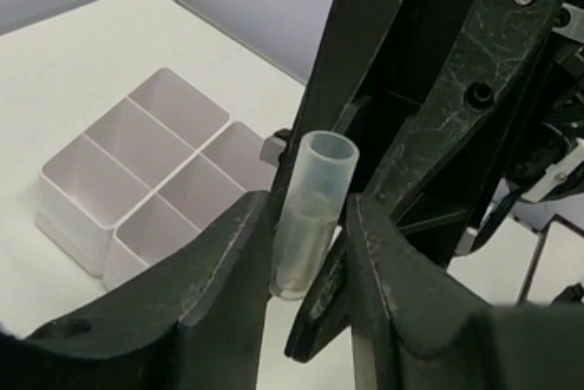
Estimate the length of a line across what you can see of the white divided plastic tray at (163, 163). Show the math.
True size ≈ 19.5 cm
Opposite edges: (65, 250), (227, 116)
Apparent size = √((227 − 65)² + (250 − 116)²) = 210 px
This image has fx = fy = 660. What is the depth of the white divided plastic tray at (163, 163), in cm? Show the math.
Depth = focal length × true size ÷ apparent size = 660 × 19.5 ÷ 210 = 61.3 cm
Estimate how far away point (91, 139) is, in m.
0.608
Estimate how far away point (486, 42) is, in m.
0.180
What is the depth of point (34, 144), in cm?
69.1
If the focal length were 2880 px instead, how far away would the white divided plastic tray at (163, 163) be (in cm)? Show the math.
Depth = focal length × true size ÷ apparent size = 2880 × 19.5 ÷ 210 = 267.4 cm
